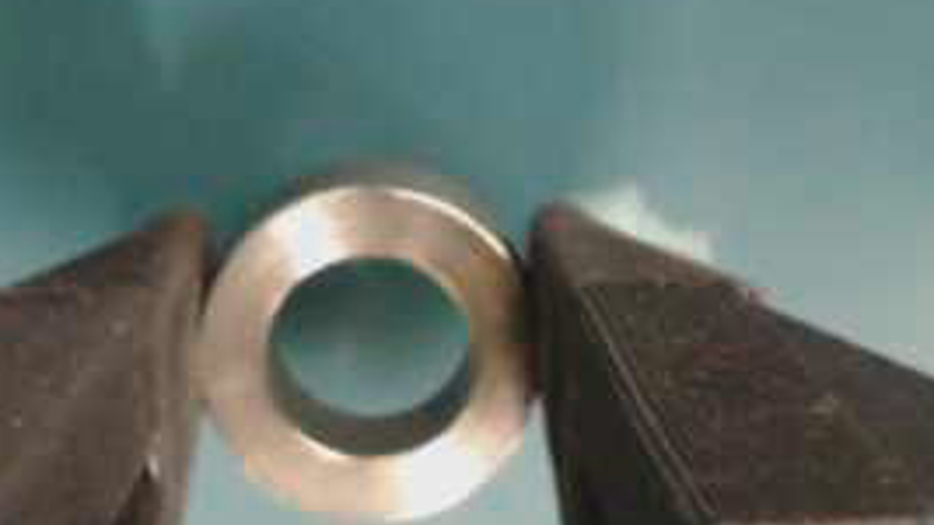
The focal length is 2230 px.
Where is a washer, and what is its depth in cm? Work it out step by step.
Location: (365, 463)
Edge pixels: (362, 183), (362, 519)
Apparent size = 519 − 183 = 336 px
True size ≈ 2.5 cm
Depth = focal length × true size ÷ apparent size = 2230 × 2.5 ÷ 336 = 16.6 cm
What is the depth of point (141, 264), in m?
0.143
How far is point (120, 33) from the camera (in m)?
0.152
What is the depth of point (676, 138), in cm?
15.5
